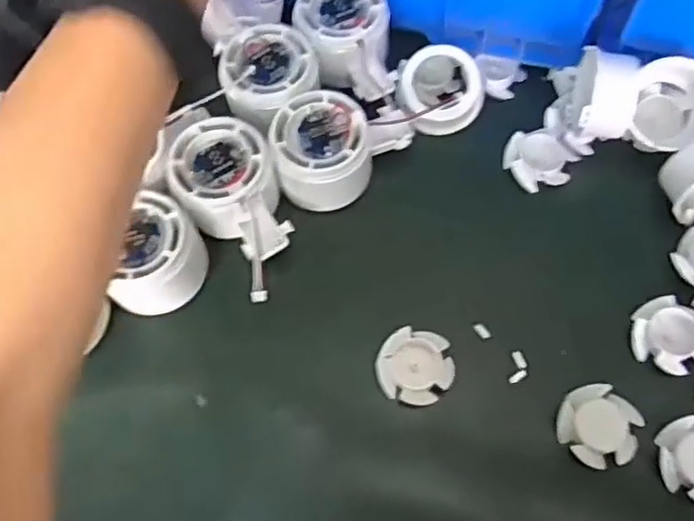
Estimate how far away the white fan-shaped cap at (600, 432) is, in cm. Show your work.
Opposite edges: (555, 424), (645, 424)
True span: about 4.7 cm
Span in the image = 645 - 555 = 90 px
Focal length: about 670 px
Depth = focal length * true span / span in the image = 670 * 4.7 / 90 = 35.0 cm
